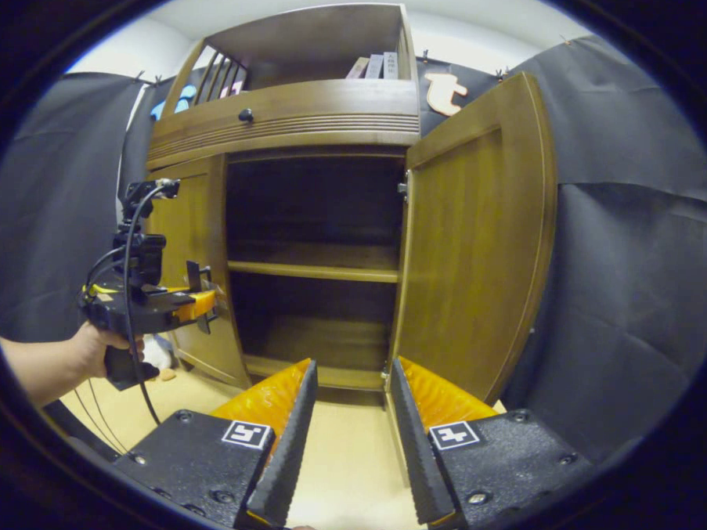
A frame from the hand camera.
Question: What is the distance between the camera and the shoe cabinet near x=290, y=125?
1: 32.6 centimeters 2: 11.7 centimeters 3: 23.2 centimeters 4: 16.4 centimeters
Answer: 1

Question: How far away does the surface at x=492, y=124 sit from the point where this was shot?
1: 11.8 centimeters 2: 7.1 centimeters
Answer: 1

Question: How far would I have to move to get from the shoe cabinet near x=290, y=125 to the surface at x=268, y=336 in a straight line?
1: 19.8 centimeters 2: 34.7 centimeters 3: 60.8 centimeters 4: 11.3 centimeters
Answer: 3

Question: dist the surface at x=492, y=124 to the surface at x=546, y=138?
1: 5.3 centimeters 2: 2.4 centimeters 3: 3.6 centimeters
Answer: 1

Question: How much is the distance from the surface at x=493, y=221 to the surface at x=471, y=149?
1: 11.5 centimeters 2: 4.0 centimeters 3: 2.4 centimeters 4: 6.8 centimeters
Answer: 4

